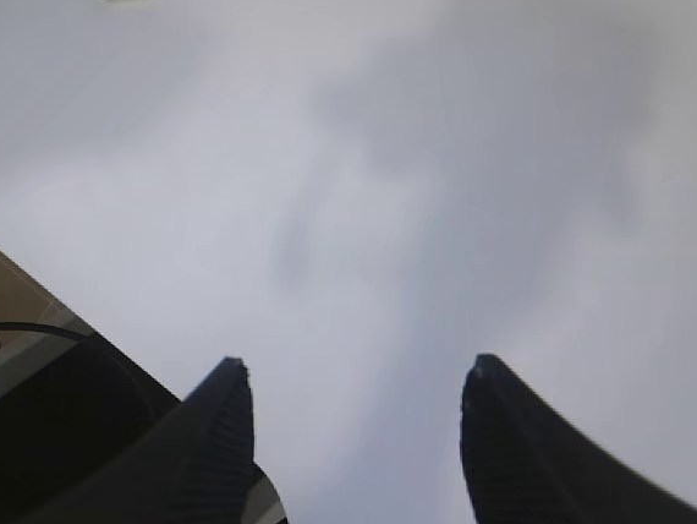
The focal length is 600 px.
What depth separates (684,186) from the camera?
0.969 ft

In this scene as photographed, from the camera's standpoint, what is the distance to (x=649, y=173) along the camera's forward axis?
29.8 centimetres

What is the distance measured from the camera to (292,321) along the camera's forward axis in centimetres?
33.4

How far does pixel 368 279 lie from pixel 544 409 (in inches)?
9.14

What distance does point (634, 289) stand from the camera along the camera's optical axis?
301mm

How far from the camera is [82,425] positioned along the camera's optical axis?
0.642 meters

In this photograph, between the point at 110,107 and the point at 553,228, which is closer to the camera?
the point at 553,228

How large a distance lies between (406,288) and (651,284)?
122 millimetres

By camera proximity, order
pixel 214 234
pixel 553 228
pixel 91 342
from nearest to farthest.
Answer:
1. pixel 553 228
2. pixel 214 234
3. pixel 91 342

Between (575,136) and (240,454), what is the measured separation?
257 millimetres

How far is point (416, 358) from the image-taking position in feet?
1.056

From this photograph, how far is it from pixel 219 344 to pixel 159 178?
10.1cm

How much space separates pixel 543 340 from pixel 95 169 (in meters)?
0.268

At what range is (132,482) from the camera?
3.01 inches

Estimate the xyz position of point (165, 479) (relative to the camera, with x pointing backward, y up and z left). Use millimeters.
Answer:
(-77, -27, 23)

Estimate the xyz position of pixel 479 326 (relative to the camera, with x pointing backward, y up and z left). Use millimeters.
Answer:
(-315, -34, -69)

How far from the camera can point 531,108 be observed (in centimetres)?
30.7

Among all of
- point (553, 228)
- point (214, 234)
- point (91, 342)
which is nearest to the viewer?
point (553, 228)

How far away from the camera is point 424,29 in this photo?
0.316 meters

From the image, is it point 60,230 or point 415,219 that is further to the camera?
point 60,230

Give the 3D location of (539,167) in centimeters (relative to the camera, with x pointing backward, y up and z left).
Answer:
(-30.7, 4.9, -9.9)

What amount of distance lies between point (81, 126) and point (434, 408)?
0.844ft
